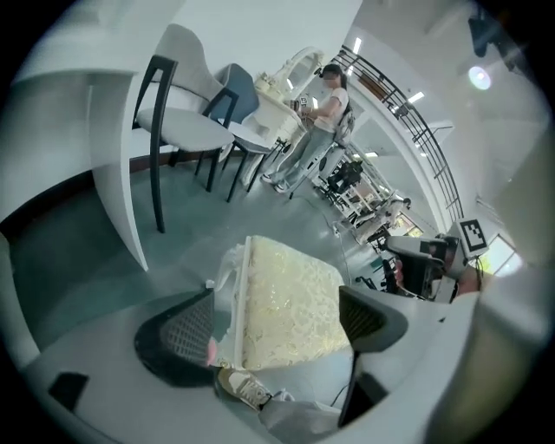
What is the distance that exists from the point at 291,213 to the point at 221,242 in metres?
0.94

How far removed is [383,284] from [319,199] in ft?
6.70

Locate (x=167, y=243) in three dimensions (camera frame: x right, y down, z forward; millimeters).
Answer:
(-495, 85, 497)

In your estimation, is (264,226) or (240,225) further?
(264,226)

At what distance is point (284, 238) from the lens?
109.7 cm

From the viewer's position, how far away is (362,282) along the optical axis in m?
1.65

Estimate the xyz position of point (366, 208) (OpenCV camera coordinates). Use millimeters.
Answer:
(2520, -449, 3214)

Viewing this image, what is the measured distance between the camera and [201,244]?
2.001 ft

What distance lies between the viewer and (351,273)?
1.59 metres

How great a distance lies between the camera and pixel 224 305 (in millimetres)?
507

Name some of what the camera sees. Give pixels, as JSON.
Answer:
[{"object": "cushion", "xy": [283, 303]}]

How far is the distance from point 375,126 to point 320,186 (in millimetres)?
2292

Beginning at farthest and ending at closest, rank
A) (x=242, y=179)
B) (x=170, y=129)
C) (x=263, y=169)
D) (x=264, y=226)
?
(x=263, y=169)
(x=242, y=179)
(x=264, y=226)
(x=170, y=129)

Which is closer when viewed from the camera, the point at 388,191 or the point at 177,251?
the point at 177,251

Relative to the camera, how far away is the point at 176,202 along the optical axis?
2.106ft

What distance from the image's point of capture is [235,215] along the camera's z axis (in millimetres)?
896

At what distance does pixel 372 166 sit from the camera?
299.5 cm

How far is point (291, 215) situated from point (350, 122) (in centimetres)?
113.9
